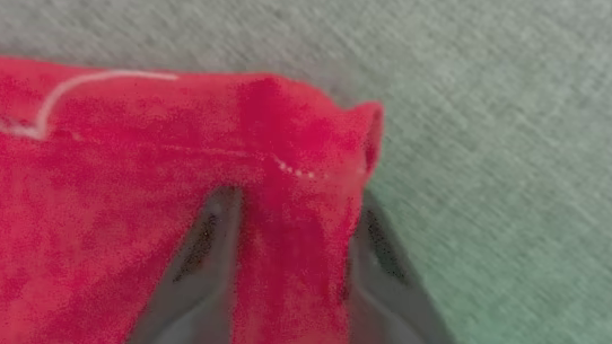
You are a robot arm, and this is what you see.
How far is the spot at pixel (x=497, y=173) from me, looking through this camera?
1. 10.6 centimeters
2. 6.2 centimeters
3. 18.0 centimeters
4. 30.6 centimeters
1
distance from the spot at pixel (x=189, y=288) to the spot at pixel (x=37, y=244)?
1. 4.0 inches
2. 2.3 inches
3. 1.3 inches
3
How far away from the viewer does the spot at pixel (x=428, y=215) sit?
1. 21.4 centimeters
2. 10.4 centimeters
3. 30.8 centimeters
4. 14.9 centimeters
2
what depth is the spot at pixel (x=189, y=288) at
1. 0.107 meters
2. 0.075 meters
2
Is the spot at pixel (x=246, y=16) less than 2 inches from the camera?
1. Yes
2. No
2
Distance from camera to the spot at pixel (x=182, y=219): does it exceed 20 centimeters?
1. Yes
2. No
2
